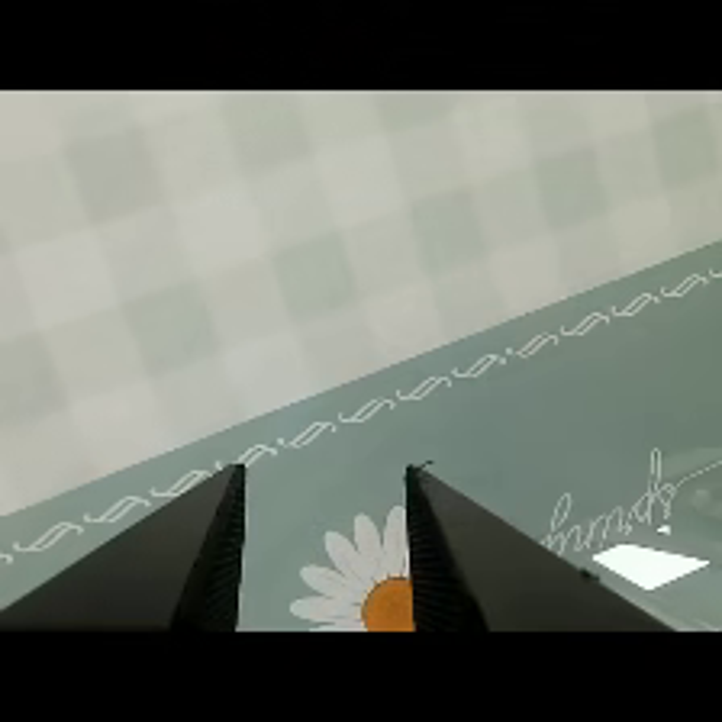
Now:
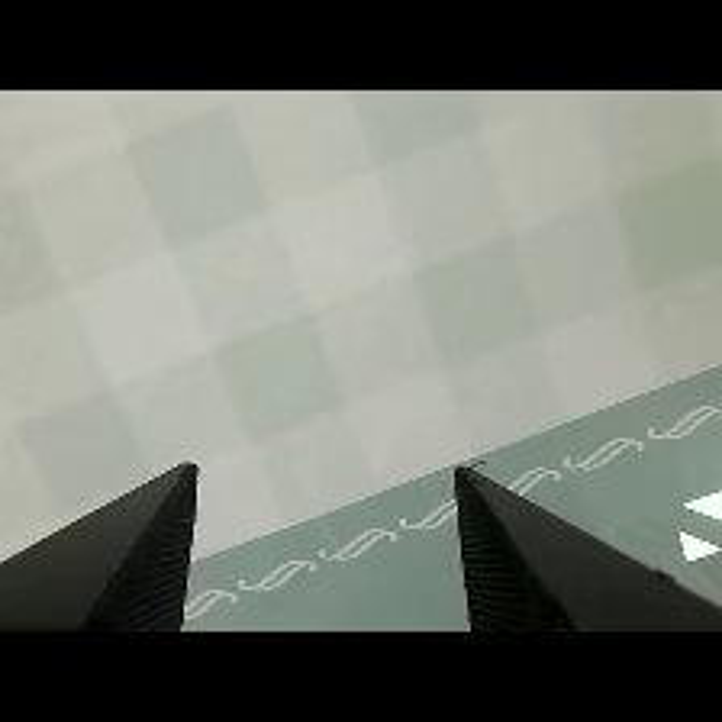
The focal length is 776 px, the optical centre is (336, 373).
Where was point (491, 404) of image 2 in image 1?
[465, 304]
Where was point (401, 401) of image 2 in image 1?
[405, 299]
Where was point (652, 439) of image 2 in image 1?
[571, 335]
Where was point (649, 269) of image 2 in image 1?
[563, 214]
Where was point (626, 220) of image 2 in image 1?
[548, 180]
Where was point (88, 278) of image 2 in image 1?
[191, 195]
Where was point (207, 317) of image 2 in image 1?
[274, 229]
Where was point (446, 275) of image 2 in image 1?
[435, 210]
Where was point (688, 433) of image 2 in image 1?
[593, 331]
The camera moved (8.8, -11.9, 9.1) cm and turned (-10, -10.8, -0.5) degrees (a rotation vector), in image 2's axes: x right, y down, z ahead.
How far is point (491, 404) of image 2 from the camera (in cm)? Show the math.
Match in image 1: (465, 304)
Lens distortion: small
Corrected for the turn = (465, 304) rotated by (10, 10.8, 0.5) degrees = (631, 158)
Parallax in y = 158 − 404 = -246 px
Pixels from centre = 158 − 373 = -215 px
Depth = (focal length × move down − pixels from centre × move ahead) ÷ parallax = (776 × (-11.9) − (-215) × 9.1) ÷ (-246) = (-9234.4 − (-1956.5)) ÷ (-246) = -7277.9 ÷ (-246) = 29.6 cm
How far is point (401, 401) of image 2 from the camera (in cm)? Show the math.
Match in image 1: (405, 299)
Lens distortion: small
Corrected for the turn = (405, 299) rotated by (10, 10.8, 0.5) degrees = (563, 154)
Parallax in y = 154 − 401 = -247 px
Pixels from centre = 154 − 373 = -219 px
Depth = (focal length × move down − pixels from centre × move ahead) ÷ parallax = (776 × (-11.9) − (-219) × 9.1) ÷ (-247) = (-9234.4 − (-1992.9)) ÷ (-247) = -7241.5 ÷ (-247) = 29.3 cm
